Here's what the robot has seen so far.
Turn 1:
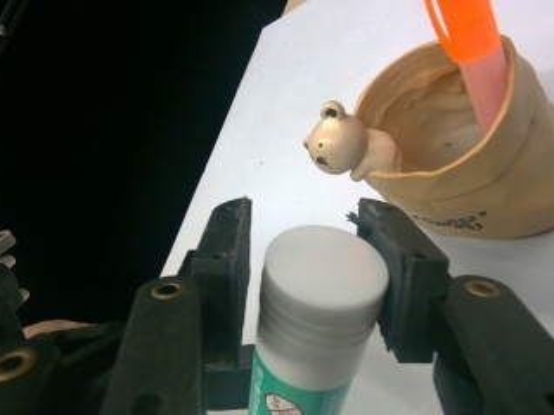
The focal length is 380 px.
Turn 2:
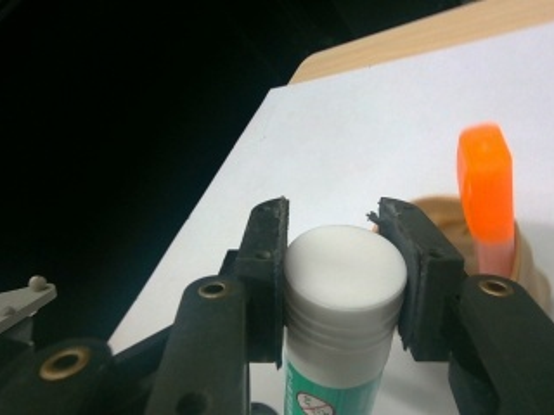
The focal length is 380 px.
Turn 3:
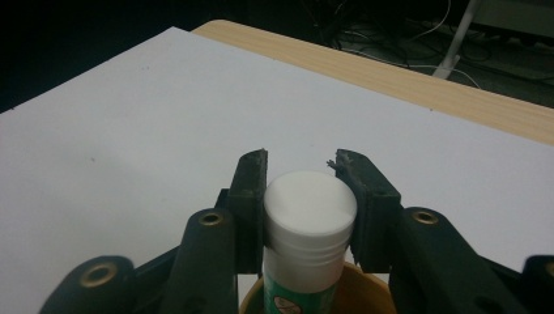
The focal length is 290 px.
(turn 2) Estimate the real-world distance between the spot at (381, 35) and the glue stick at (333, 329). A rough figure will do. About 52 centimetres
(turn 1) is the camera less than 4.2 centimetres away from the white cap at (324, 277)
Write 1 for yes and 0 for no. 0
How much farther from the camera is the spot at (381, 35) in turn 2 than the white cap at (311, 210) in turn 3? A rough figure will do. 43 centimetres
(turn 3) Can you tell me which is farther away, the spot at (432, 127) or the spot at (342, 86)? The spot at (342, 86)
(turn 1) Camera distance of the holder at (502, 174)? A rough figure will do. About 14 centimetres
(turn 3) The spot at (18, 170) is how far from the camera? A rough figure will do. About 26 centimetres
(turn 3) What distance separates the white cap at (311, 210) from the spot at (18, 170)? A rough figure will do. About 31 centimetres
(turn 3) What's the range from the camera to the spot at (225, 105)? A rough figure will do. About 31 centimetres
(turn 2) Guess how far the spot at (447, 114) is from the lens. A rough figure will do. About 32 centimetres
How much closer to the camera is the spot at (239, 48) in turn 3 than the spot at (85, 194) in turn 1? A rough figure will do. 57 centimetres
